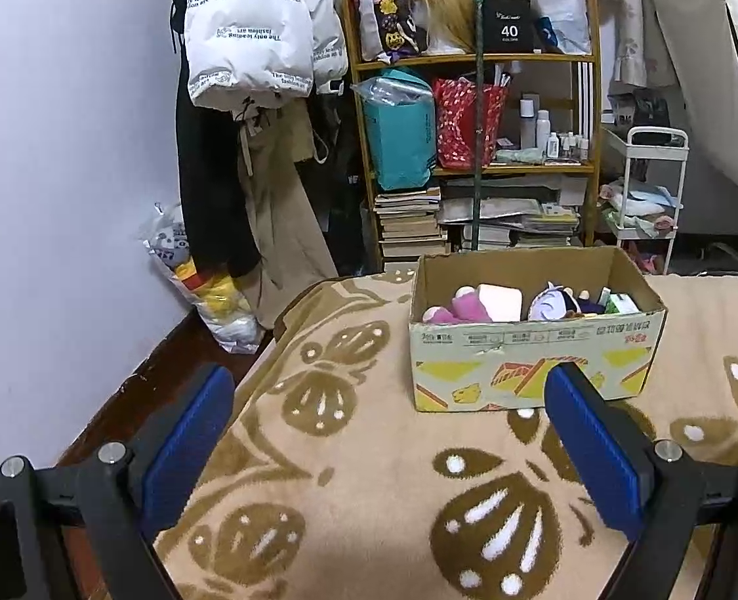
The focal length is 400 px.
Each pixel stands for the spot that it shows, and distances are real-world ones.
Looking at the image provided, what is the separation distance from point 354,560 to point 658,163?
1.334 metres

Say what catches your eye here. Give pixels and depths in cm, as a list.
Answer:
- open cardboard box [534,358]: 33.9 cm
- pale pink sponge block [499,300]: 43.0 cm
- white trolley [652,193]: 92.5 cm
- pink plush toy [455,310]: 38.7 cm
- wooden shelf [516,169]: 103.9 cm
- white puffer jacket [258,23]: 64.3 cm

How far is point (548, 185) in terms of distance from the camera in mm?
1112

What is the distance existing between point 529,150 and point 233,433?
3.439ft

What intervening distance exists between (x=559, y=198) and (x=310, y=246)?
776mm

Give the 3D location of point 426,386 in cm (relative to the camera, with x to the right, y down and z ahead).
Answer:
(5.4, 8.3, 37.6)

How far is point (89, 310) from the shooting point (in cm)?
88.0

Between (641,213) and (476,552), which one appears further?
(641,213)

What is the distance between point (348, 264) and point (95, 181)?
814mm

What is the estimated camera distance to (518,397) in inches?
14.48

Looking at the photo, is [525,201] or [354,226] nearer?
[525,201]

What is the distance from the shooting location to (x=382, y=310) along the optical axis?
1.910 feet

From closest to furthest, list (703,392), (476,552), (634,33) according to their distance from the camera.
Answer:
(476,552) < (703,392) < (634,33)

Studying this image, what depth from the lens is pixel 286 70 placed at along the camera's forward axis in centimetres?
70.6

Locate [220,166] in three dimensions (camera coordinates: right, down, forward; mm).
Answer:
(-377, -324, 925)

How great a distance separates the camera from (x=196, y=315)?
4.232 ft

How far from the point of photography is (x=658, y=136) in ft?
2.504

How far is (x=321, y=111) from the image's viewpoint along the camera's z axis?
1.154 meters
